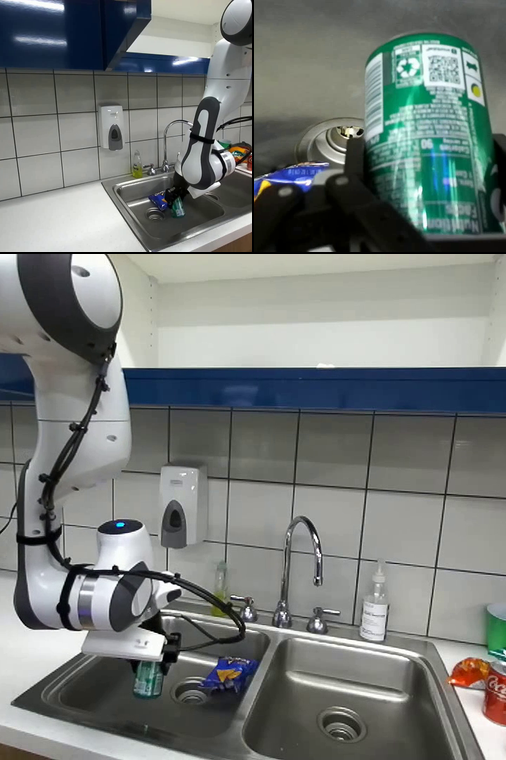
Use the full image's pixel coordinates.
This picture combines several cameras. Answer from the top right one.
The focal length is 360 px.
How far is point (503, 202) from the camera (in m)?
0.146
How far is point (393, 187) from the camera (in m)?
0.133
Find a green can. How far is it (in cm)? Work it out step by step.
Location: (428, 130)
Edge pixels: (366, 145), (491, 128)
Apparent size = sqrt((491 - 366)^2 + (145 - 128)^2) = 126 px
True size ≈ 5.2 cm
Distance from the camera = focal length * true size / apparent size = 360 * 5.2 / 126 = 14.9 cm
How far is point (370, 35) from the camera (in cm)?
28.3
